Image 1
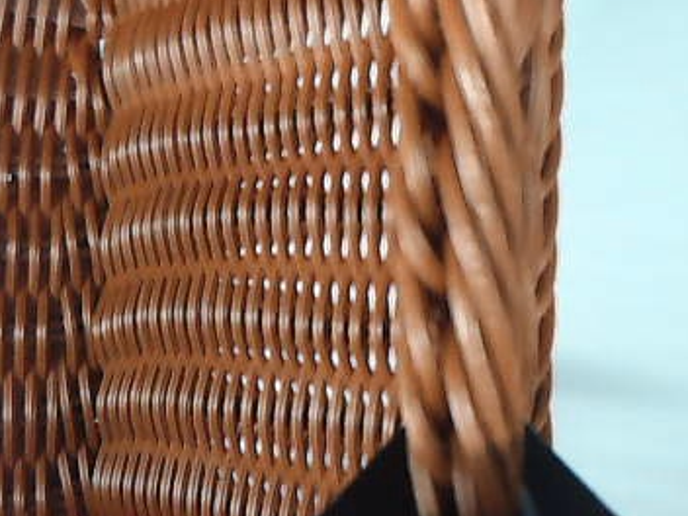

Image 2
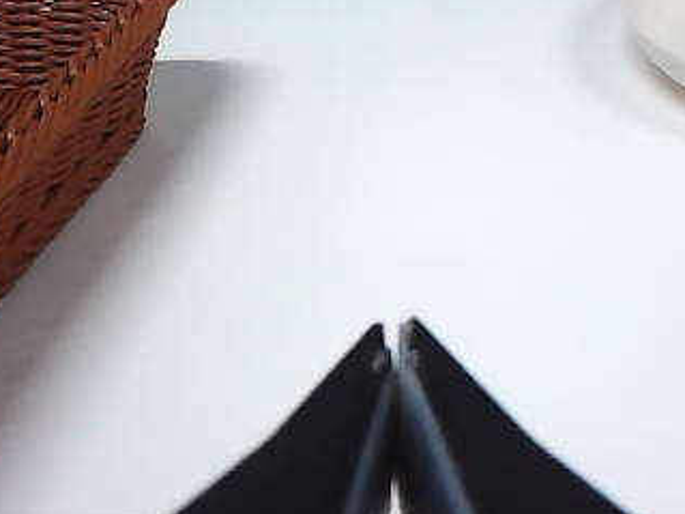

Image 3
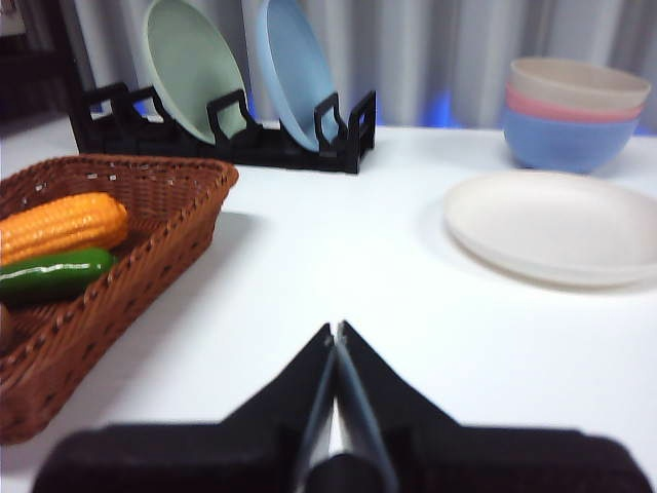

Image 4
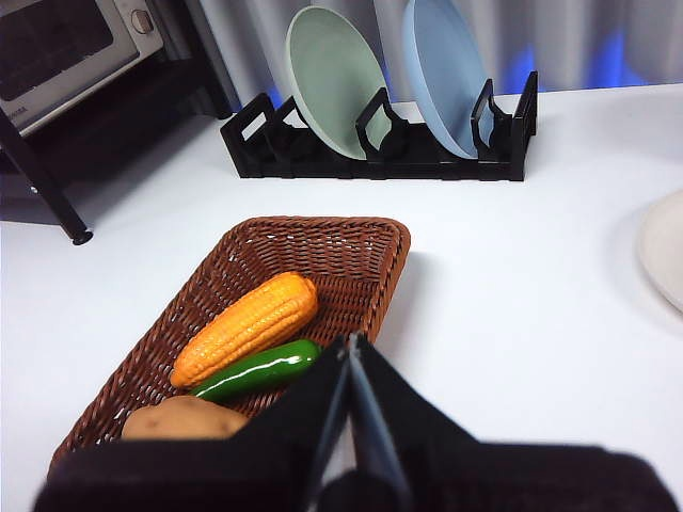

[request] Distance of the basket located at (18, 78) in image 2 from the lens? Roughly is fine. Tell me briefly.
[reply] Close to 44cm.
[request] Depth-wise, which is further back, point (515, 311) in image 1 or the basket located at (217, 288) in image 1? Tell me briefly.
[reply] The farther one is the basket located at (217, 288) in image 1.
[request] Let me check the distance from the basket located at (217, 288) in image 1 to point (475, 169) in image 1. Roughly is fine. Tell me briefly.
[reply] Around 14cm, point to point.
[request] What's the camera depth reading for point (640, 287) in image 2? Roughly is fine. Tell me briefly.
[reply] 30cm.
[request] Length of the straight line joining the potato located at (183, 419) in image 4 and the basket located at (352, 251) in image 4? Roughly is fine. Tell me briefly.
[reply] Approximately 22cm.
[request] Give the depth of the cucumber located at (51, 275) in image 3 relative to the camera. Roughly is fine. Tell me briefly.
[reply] Roughly 32cm.
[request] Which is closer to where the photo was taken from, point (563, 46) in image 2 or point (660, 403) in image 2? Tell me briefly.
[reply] Point (660, 403) in image 2, by the look of it.
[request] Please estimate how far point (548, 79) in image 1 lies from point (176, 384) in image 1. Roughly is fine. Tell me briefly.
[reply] Roughly 15cm in a straight line.
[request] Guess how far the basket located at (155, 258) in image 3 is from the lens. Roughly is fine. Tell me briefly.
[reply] It's about 30cm away.
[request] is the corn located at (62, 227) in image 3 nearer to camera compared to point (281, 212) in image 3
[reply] Yes.
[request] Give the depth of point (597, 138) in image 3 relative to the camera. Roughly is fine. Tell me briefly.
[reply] It's about 50cm away.
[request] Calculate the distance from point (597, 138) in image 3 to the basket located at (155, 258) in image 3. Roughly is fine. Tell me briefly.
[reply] Straight line: 46cm.
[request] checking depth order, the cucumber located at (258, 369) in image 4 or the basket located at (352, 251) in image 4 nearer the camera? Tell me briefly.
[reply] The cucumber is closest.
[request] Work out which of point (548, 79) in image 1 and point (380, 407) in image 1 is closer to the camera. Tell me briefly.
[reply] That would be point (548, 79) in image 1.
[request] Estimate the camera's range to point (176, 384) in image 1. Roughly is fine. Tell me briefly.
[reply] I'd estimate 23cm.
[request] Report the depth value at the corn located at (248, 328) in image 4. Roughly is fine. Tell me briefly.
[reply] Roughly 39cm from the viewpoint.
